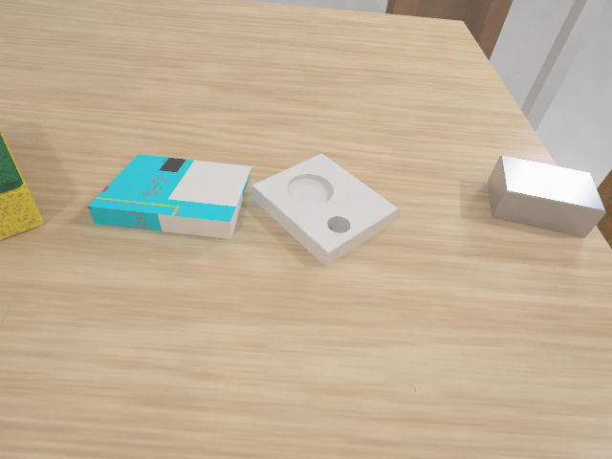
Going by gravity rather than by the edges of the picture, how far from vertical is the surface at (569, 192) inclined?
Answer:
90 deg
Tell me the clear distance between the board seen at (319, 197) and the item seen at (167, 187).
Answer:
0.006 metres
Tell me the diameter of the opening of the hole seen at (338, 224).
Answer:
0.013 metres
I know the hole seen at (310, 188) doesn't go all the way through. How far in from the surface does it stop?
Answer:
0.004 metres
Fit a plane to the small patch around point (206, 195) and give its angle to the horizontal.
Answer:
11 deg
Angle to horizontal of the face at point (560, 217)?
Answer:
90 deg
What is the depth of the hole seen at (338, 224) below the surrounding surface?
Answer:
0.009 metres
